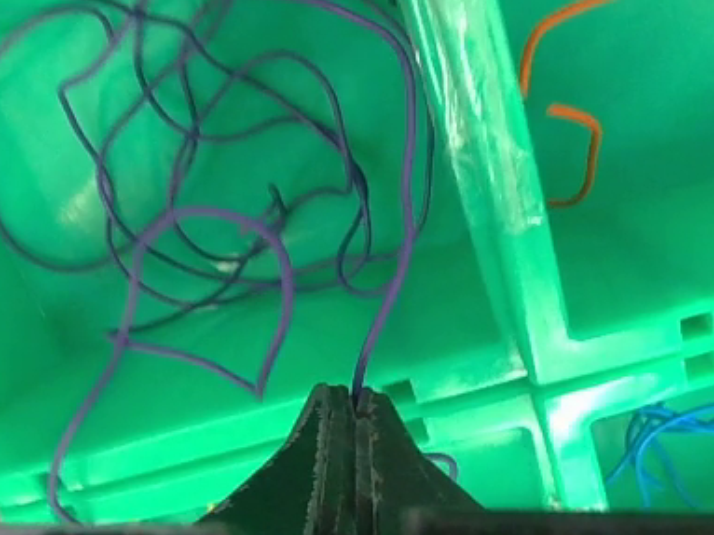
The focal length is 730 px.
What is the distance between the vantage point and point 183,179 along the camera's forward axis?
225 mm

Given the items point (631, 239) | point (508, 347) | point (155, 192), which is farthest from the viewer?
point (155, 192)

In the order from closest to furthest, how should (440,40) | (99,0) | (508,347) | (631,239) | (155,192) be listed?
1. (440,40)
2. (508,347)
3. (631,239)
4. (99,0)
5. (155,192)

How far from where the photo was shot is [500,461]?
251mm

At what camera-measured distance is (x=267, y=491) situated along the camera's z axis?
0.295 feet

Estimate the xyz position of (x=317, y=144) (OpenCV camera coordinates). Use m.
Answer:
(-0.011, -0.036, 0.219)

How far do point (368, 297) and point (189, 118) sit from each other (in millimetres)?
74

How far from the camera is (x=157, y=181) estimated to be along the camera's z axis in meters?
0.226

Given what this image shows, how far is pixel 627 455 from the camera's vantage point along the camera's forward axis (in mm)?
215

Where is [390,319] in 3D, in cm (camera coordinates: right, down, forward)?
(0.9, 1.3, 18.6)

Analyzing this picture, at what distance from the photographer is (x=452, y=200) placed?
0.727 ft

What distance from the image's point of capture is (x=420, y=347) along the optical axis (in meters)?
0.165

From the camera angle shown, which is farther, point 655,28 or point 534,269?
point 655,28

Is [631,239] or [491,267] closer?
[491,267]

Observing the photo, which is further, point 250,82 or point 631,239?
point 250,82

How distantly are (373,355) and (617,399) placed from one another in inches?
2.15

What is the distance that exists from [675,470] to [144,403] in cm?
17.8

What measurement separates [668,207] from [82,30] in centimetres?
17.0

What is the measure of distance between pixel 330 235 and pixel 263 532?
15.6cm

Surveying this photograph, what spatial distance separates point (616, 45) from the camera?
0.203 meters

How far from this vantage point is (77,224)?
23.2 centimetres

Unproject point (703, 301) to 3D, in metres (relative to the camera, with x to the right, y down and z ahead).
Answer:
(0.069, 0.007, 0.143)

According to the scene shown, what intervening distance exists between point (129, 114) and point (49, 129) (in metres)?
0.026
